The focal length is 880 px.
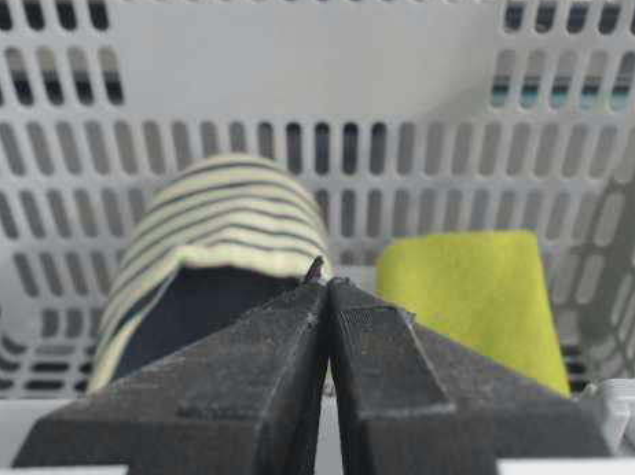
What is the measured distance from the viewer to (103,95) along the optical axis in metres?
0.463

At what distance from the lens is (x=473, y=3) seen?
0.430m

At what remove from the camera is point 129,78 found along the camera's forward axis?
45.6 cm

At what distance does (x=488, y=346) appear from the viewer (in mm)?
397

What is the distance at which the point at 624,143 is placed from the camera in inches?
19.07

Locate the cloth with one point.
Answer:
[472, 299]

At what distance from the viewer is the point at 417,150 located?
1.609ft
